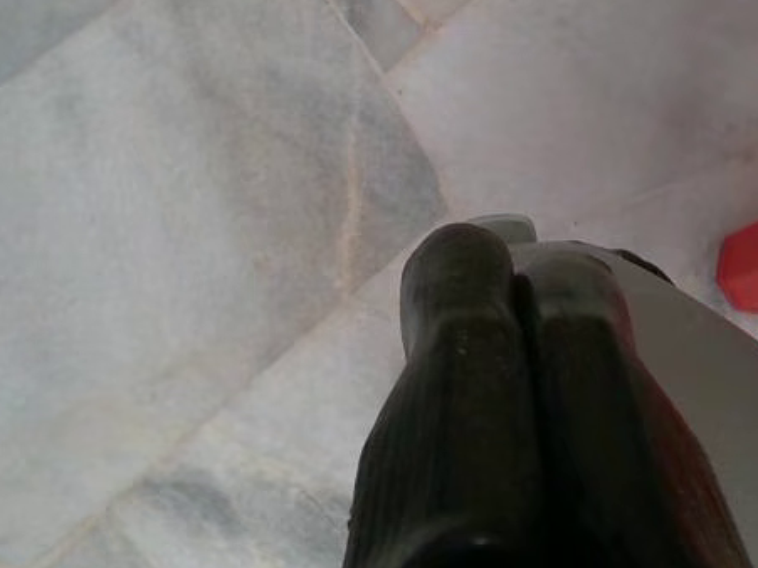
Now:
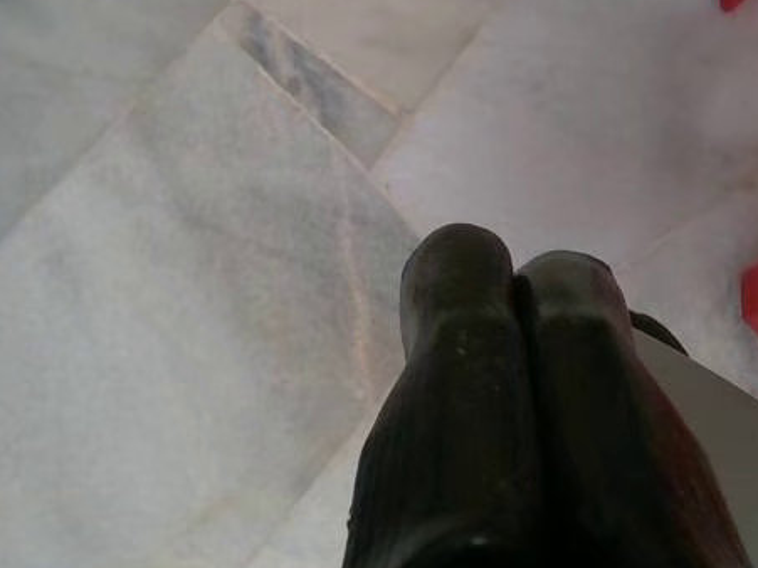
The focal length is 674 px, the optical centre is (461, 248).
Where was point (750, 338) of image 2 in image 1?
[719, 301]
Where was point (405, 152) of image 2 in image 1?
[424, 62]
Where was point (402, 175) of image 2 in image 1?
[416, 84]
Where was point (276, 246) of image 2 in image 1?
[282, 129]
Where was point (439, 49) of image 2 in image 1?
out of view
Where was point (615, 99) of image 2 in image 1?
[636, 51]
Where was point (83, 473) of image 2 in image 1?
[60, 309]
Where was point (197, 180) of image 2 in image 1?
[216, 52]
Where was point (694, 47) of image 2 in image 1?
[722, 15]
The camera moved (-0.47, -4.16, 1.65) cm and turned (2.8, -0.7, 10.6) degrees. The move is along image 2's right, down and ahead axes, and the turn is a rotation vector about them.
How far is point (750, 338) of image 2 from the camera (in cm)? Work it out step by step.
In image 1: (719, 301)
Lens distortion: small
Without the rotation = (719, 301) rotated by (-2.8, 0.7, -10.6) degrees = (738, 285)
Shift in y = 285 − 338 = -53 px
Pixels from centre = 285 − 248 = 37 px
Depth = (focal length × move down − pixels from centre × move ahead) / shift = (674 × (-4.16) − 37 × 1.65) / (-53) = (-2803.84 − 61.05) / (-53) = -2864.89 / (-53) = 54.1 cm
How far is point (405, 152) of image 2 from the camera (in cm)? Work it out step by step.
In image 1: (424, 62)
Lens distortion: small
Without the rotation = (424, 62) rotated by (-2.8, 0.7, -10.6) degrees = (402, 106)
Shift in y = 106 − 152 = -46 px
Pixels from centre = 106 − 248 = -142 px
Depth = (focal length × move down − pixels from centre × move ahead) / shift = (674 × (-4.16) − (-142) × 1.65) / (-46) = (-2803.84 − (-234.3)) / (-46) = -2569.54 / (-46) = 55.9 cm
